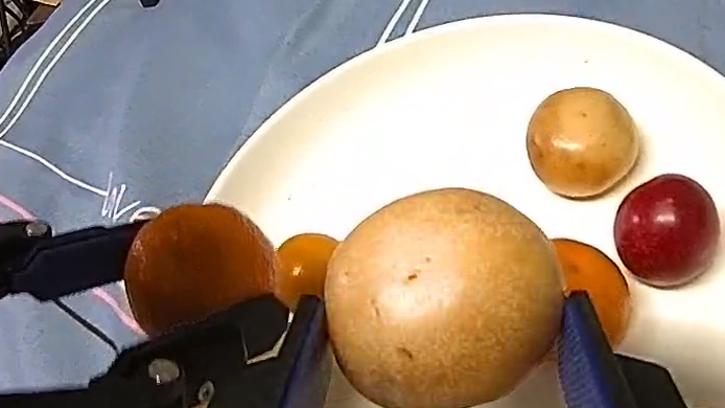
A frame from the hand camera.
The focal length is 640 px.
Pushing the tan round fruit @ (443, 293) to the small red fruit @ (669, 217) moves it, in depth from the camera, farther
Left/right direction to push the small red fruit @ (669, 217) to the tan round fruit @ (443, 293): left.
